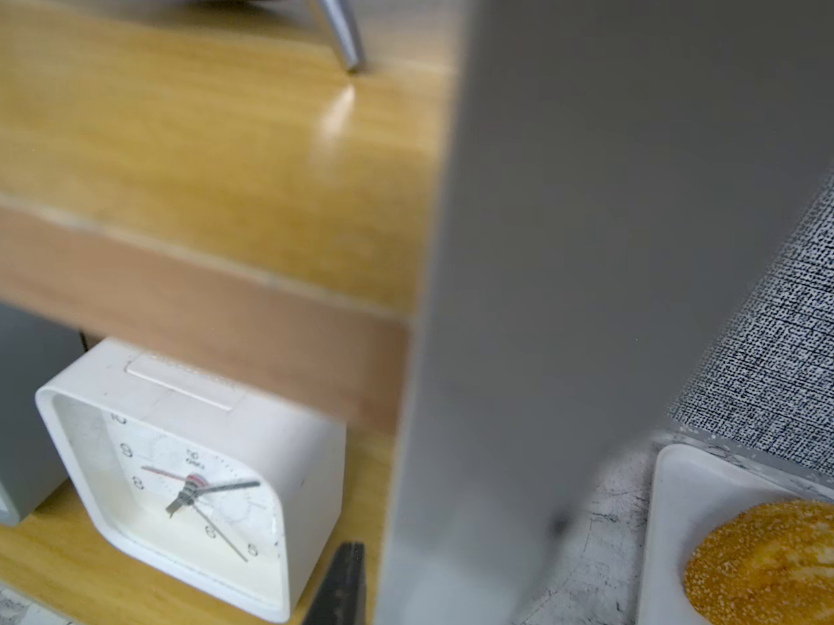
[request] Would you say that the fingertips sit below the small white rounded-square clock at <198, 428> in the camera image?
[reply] yes
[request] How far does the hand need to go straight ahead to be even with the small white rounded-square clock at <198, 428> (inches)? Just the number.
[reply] 1.3
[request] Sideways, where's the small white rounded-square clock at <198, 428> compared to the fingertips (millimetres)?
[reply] 56 to the left
